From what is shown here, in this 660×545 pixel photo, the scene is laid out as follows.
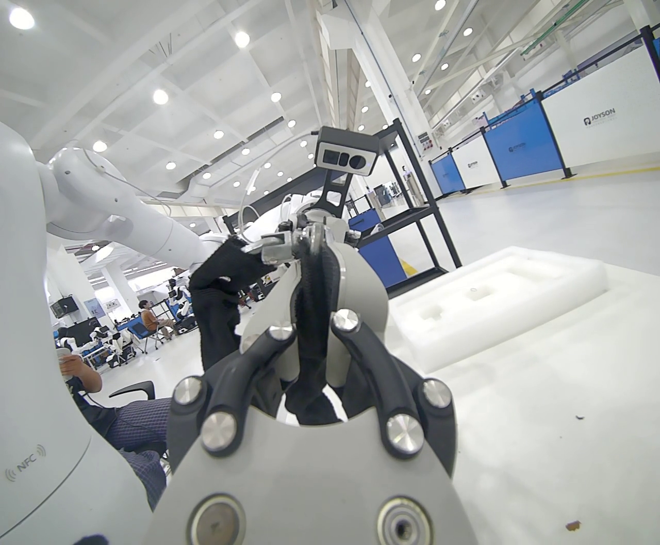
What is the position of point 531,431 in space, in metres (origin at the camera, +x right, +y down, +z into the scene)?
(0.209, 0.160, 0.224)

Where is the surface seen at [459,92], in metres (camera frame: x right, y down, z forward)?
(3.127, -3.886, 5.195)

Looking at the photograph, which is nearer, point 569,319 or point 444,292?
point 569,319

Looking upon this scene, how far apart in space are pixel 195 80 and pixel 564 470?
4552 mm

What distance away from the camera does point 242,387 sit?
2.77 inches

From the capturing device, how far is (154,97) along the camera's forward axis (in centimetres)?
317.8

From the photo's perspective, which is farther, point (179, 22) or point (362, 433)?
point (179, 22)

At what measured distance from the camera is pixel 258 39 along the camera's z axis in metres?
3.17

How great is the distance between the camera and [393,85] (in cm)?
343.9

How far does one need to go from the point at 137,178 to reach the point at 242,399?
5846mm

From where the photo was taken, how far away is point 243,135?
4964mm

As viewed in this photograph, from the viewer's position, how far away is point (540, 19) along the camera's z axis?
3.63 meters

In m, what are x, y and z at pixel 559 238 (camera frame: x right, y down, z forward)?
(1.761, -0.207, 1.687)

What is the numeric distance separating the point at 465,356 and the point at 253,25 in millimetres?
4217

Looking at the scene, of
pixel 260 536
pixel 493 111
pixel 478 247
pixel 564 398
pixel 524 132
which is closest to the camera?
pixel 260 536

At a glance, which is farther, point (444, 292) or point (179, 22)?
point (179, 22)

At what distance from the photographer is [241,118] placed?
14.786ft

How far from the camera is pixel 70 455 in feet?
0.78

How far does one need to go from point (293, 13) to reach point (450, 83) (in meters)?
4.02

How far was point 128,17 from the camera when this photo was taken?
2082mm

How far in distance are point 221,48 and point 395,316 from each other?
409.9cm

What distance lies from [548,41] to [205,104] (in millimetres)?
5834

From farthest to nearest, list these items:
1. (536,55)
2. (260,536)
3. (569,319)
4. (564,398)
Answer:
(536,55), (569,319), (564,398), (260,536)
